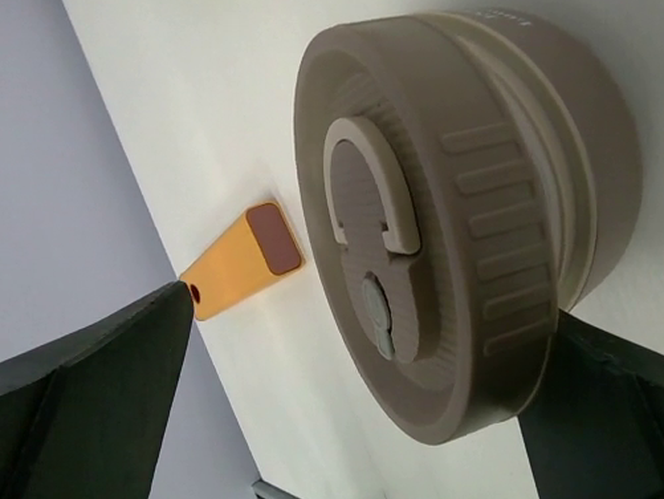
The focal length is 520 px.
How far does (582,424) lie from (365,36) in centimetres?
8.9

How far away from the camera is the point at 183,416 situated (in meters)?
0.648

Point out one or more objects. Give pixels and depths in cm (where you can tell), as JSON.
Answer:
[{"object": "ring handle", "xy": [371, 181]}, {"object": "lunch box", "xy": [483, 174], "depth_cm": 9.2}]

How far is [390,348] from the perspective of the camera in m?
0.135

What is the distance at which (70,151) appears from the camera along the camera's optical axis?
631mm

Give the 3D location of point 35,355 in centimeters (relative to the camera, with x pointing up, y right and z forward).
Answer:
(-1.9, -5.4, 9.7)

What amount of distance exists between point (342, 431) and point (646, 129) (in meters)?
0.314

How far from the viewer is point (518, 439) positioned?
0.244 metres

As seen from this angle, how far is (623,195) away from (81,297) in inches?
23.75

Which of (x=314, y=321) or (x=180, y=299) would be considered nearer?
(x=180, y=299)

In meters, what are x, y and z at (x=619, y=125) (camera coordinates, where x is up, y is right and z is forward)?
(0.036, 0.084, 0.145)

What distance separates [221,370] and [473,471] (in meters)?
0.370

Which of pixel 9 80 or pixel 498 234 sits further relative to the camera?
pixel 9 80

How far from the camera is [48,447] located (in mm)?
83

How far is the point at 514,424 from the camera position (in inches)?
9.54

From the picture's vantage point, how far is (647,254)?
0.540ft

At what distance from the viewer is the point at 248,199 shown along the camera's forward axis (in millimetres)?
388

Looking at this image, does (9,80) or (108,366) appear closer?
(108,366)
